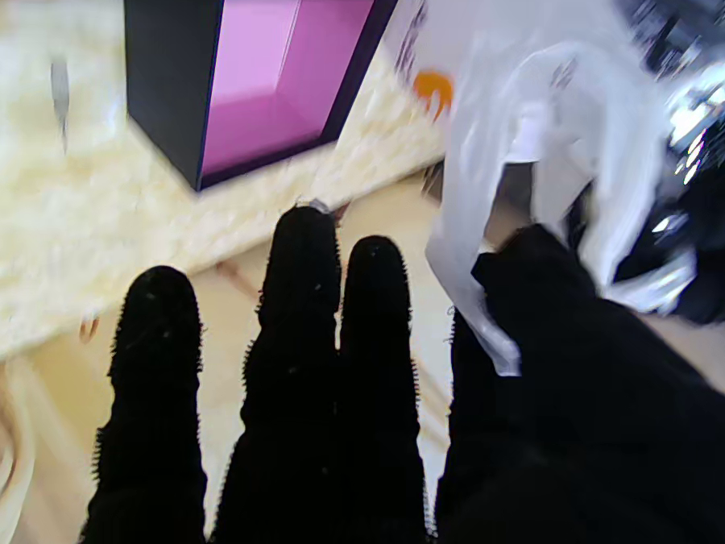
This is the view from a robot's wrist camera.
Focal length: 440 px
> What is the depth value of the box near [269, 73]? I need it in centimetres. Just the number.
34.1
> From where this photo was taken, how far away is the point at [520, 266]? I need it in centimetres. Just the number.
7.8
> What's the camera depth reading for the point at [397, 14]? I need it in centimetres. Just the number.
26.4
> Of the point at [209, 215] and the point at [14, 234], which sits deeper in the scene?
point at [209, 215]
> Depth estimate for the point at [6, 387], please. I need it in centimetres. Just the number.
38.5
